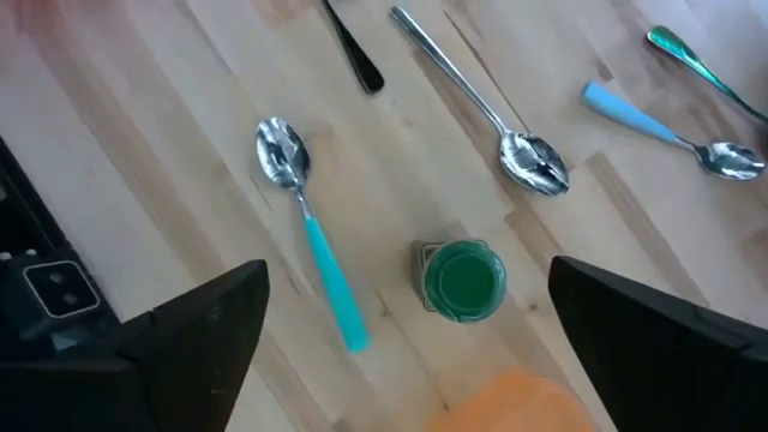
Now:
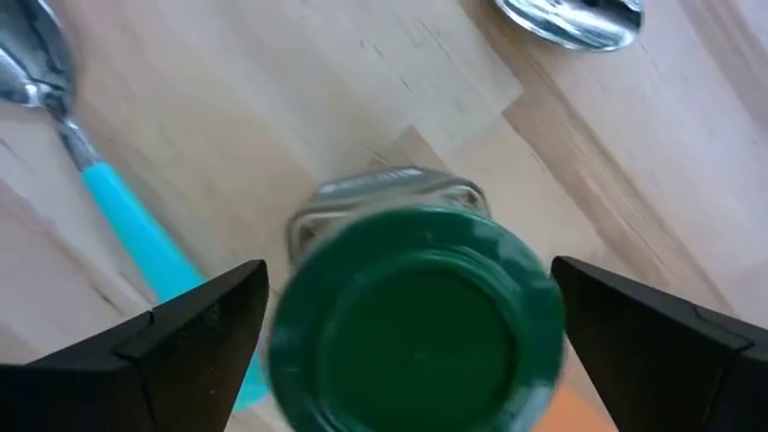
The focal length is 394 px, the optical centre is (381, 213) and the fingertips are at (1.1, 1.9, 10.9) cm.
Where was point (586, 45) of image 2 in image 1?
[543, 192]
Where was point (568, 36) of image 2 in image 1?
[534, 188]
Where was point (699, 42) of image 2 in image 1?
[604, 197]
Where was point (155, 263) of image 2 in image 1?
[327, 268]
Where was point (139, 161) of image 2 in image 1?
[327, 219]
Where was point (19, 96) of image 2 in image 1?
[289, 184]
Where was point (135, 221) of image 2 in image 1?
[323, 246]
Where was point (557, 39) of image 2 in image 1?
[529, 188]
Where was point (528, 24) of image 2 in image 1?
[517, 180]
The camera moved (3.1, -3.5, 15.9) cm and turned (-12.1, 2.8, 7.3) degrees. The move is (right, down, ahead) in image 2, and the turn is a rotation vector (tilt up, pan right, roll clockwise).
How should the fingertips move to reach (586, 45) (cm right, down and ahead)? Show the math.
Match in image 1: (543, 192)
Lens distortion: small
Without the rotation = (543, 192) rotated by (12.1, -2.8, -7.3) degrees = (517, 88)
Shift in x = 517 - 586 = -69 px
Pixels from centre = 517 - 381 = 136 px
Depth = (focal length * move right - pixels from centre * move ahead) / shift = (394 * 3.1 - 136 * 15.9) / (-69) = (1221.4 - 2162.4) / (-69) = -941 / (-69) = 13.6 cm
Right of the camera ~ 7.2 cm
Down from the camera ~ -5.9 cm
From the fingertips = (right, down, depth) - fingertips = (7.2, -5.9, 13.6) - (1.1, 1.9, 10.9) = (6.1, -7.8, 2.7) cm
Between the fingers? no
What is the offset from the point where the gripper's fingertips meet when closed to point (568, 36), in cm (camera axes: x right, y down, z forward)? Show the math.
Match in image 1: (534, 188)
Lens distortion: small
Without the rotation = (534, 188) rotated by (12.1, -2.8, -7.3) degrees = (508, 85)
Shift in x = 508 - 568 = -60 px
Pixels from centre = 508 - 381 = 127 px
Depth = (focal length * move right - pixels from centre * move ahead) / shift = (394 * 3.1 - 127 * 15.9) / (-60) = (1221.4 - 2019.3) / (-60) = -797.9 / (-60) = 13.3 cm
Right of the camera ~ 6.4 cm
Down from the camera ~ -6.1 cm
From the fingertips = (right, down, depth) - fingertips = (6.4, -6.1, 13.3) - (1.1, 1.9, 10.9) = (5.3, -8.0, 2.4) cm
Between the fingers? no
